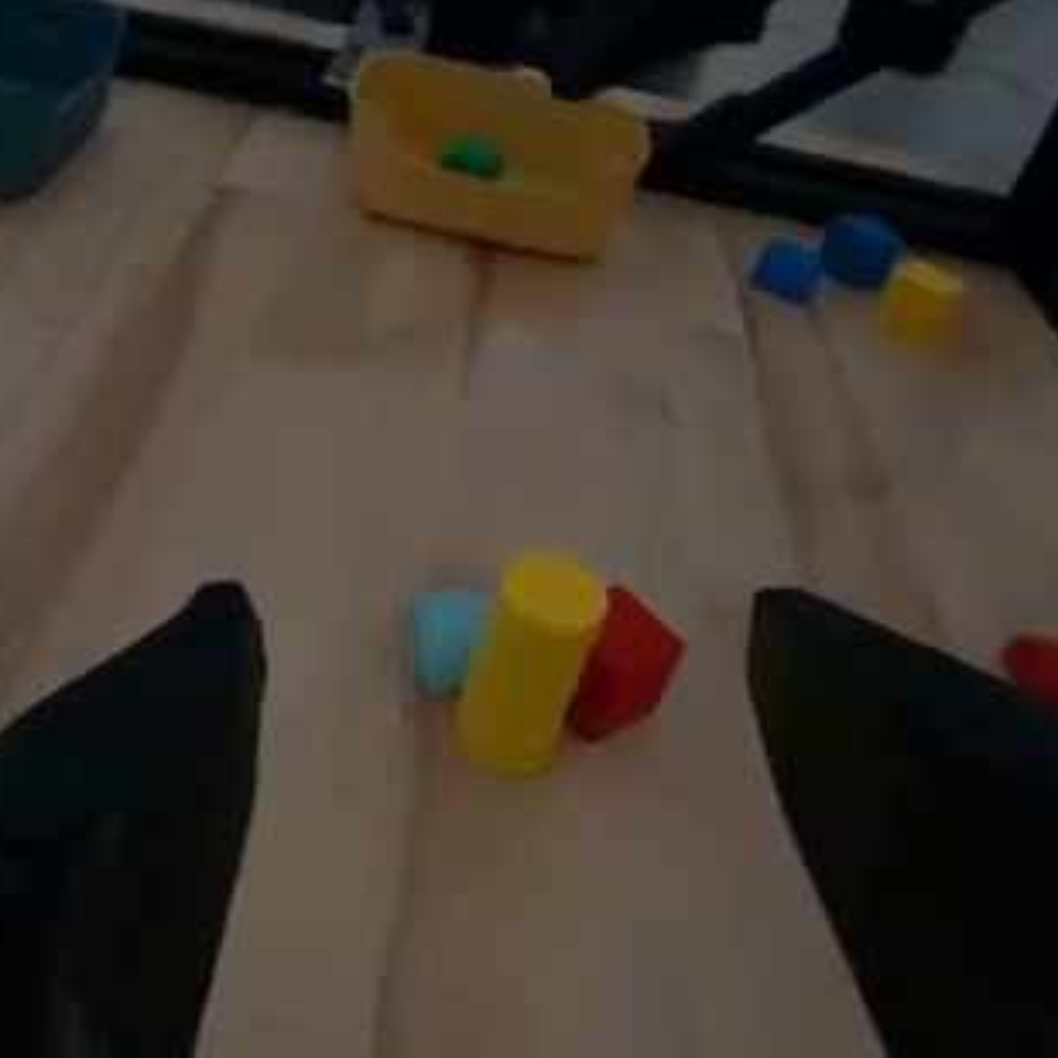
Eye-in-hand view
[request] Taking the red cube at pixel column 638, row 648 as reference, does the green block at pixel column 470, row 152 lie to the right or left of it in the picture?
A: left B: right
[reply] A
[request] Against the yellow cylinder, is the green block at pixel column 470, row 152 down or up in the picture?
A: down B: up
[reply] B
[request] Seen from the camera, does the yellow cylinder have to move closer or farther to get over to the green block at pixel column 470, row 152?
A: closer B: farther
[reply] B
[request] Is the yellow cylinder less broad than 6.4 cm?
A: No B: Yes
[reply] B
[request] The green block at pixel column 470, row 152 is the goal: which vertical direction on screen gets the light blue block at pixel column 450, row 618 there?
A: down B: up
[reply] B
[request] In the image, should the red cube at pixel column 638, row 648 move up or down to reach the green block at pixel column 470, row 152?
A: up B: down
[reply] A
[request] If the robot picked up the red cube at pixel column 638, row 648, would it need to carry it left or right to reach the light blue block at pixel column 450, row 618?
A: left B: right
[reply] A
